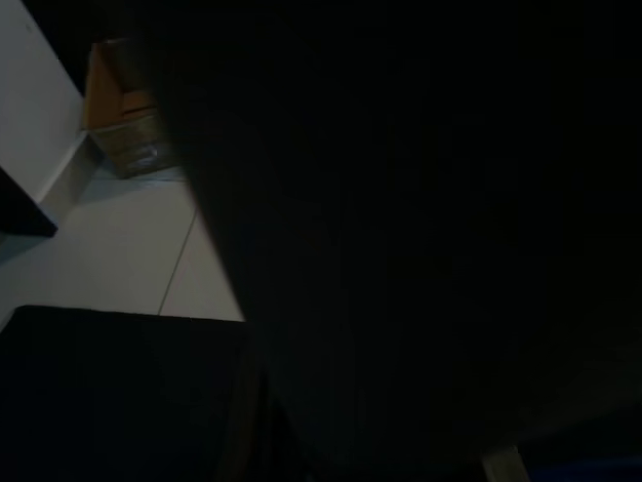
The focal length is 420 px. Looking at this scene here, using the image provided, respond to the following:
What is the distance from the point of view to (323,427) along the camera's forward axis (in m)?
0.074

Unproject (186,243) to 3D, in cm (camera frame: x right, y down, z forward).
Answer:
(-33.3, 0.6, 101.9)

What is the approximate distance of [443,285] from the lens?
58 mm

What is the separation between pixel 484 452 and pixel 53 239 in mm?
1217

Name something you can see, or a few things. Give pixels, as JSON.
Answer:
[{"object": "cardboard box", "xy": [121, 116]}]

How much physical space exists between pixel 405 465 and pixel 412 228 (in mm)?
49

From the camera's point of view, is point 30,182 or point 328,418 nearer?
point 328,418

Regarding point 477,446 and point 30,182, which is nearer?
point 477,446

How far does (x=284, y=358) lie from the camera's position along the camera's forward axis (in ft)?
0.224

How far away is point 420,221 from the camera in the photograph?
0.185ft

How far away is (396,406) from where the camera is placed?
0.221 ft

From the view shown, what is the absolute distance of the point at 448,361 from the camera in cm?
6.3

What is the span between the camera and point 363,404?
6.8 cm

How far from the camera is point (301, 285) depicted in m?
0.061

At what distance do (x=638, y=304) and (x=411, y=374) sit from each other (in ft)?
0.116

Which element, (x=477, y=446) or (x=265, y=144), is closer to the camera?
(x=265, y=144)

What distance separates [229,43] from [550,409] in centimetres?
8.0

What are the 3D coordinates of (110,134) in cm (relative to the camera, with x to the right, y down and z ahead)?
(-53.8, -27.1, 104.5)
